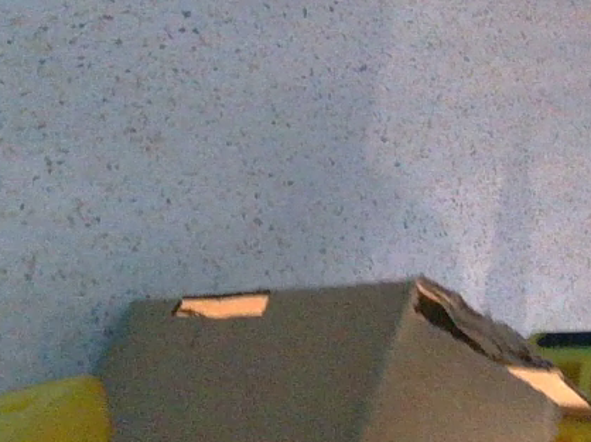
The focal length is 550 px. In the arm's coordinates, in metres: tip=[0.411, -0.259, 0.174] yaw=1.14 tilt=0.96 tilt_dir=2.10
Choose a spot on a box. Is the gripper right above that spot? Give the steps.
Box: pixel (320, 421)
Spot straight below the gripper: (350, 409)
Error right in the image: about -0.001 m
Error up in the image: about -0.004 m
Image right, in the arm's axes = (cos(yaw), sin(yaw)) = (cos(1.14), sin(1.14)) = (0.418, 0.909)
Image up, in the arm's axes = (-sin(yaw), cos(yaw)) = (-0.909, 0.418)
Move = error right * image right + error up * image up = -0.001 * (0.418, 0.909) + (-0.004) * (-0.909, 0.418) = (0.003, -0.003) m
Target = tip + move = (0.411, -0.259) + (0.003, -0.003) = (0.414, -0.262) m
Distance to move = sqrt(0.003^2 + (-0.003)^2) = 0.004 m
Lined up (within 0.02 m)? 0.004 < 0.02, so yes
